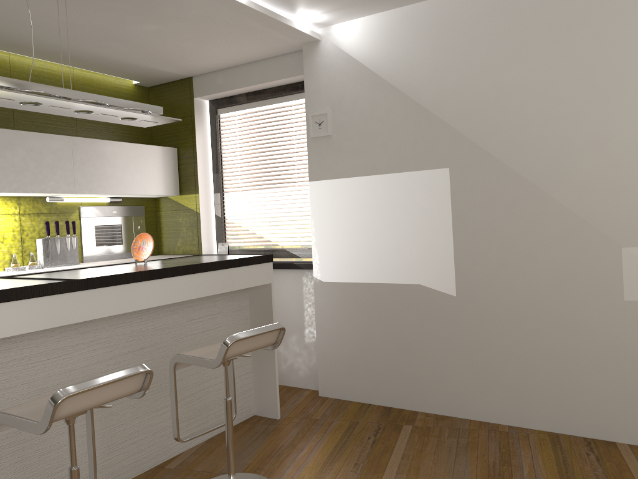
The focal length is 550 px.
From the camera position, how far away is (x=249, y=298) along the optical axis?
3.86 m

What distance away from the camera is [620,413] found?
3.15 meters

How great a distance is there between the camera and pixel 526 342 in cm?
341

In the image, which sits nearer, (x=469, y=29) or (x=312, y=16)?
(x=469, y=29)

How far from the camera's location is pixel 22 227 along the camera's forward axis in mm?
4149

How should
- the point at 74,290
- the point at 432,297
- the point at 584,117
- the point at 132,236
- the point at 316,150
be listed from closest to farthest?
the point at 74,290 → the point at 584,117 → the point at 432,297 → the point at 316,150 → the point at 132,236

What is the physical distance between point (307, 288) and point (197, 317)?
1.15 metres

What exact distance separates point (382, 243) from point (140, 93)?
110 inches

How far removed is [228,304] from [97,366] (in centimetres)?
103

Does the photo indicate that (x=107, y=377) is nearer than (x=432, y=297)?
Yes

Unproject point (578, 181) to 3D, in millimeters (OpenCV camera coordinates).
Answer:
(1503, -334, 3200)

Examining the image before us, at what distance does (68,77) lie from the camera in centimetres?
449

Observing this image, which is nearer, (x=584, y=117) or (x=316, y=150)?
(x=584, y=117)

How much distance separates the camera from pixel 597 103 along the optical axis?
10.3ft

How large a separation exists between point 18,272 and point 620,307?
3.83m

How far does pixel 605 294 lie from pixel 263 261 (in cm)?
208

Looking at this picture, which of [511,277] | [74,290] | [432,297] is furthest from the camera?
[432,297]

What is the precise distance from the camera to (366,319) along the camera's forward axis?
13.1 feet

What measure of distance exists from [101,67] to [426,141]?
2.72 metres

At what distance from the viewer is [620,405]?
3.15m

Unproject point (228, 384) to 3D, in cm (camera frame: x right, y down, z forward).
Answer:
(-45, 72, 275)

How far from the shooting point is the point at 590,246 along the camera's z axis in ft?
10.5

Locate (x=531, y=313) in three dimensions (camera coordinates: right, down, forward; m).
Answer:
(1.30, 0.45, 3.38)
